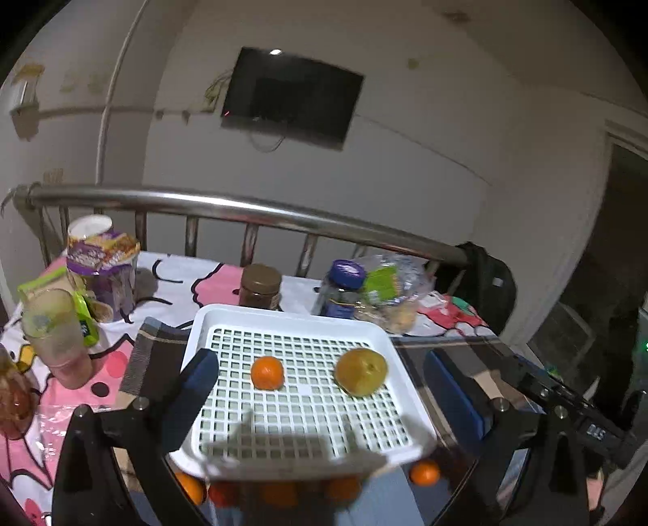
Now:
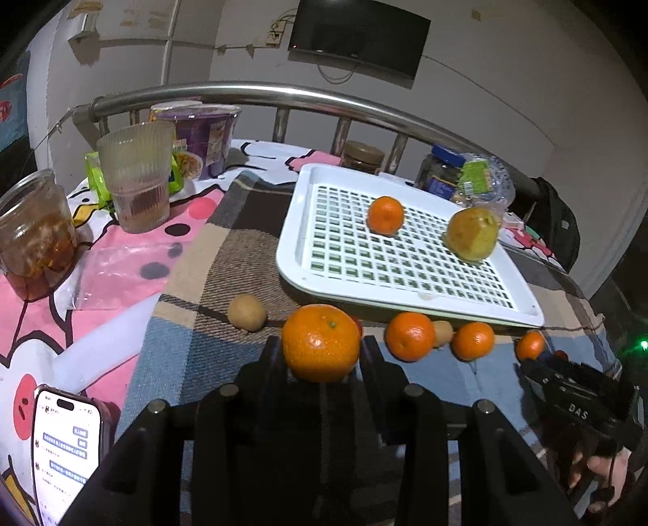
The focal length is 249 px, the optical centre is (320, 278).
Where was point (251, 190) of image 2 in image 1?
[154, 341]
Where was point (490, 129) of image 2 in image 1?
[422, 183]
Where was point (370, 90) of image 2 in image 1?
[300, 157]
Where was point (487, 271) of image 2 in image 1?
[382, 398]
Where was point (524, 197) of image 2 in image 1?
[451, 267]
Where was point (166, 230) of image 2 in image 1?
[92, 388]
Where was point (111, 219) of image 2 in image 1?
[49, 372]
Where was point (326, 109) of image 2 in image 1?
[233, 217]
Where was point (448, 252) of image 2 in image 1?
[336, 389]
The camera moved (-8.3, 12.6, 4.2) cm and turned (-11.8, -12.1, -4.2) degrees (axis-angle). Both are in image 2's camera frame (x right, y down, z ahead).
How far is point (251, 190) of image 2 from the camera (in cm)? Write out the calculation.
Match in image 1: (154, 341)
Lens distortion: too large to triangulate
Depth: about 30.8 cm
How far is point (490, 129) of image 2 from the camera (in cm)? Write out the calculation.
Match in image 1: (422, 183)
Lens distortion: too large to triangulate
Depth: about 121.9 cm
